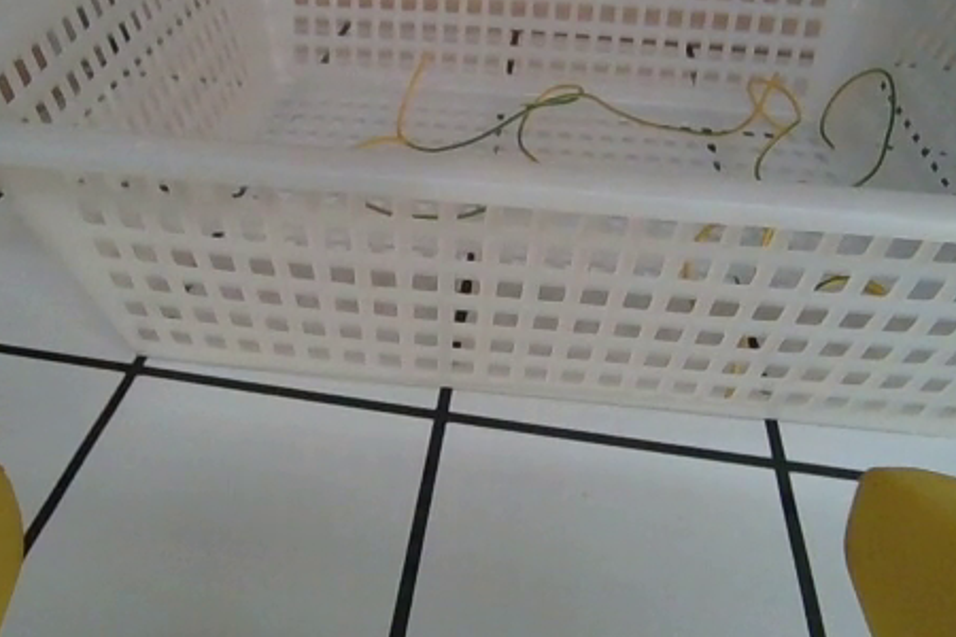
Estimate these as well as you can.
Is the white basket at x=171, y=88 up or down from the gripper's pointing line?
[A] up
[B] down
B
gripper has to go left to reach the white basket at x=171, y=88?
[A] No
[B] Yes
B
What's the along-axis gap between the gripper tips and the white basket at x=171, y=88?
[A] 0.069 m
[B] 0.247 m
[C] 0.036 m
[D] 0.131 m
B
